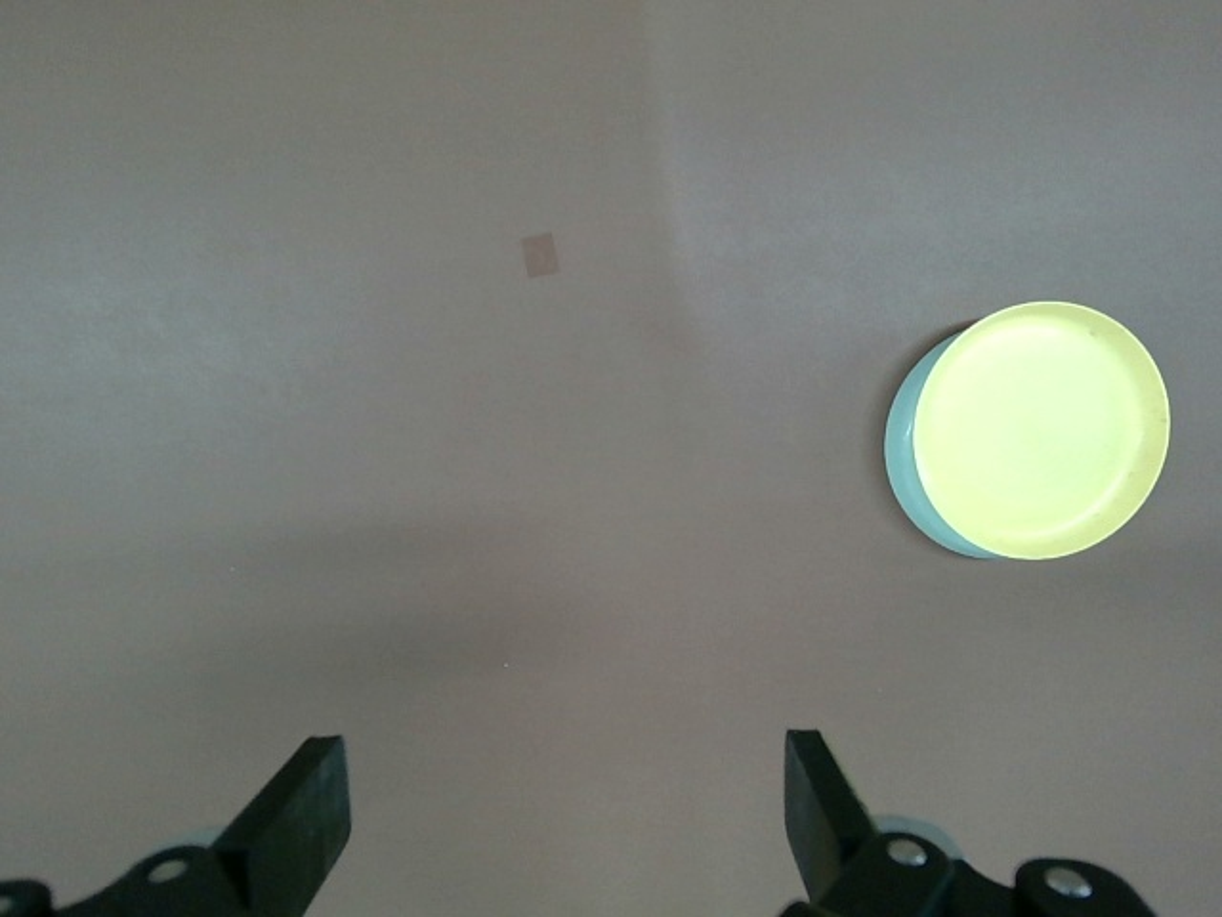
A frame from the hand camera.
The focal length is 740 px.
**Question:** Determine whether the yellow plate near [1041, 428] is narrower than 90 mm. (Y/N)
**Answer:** N

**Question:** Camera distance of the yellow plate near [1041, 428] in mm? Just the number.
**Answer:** 538

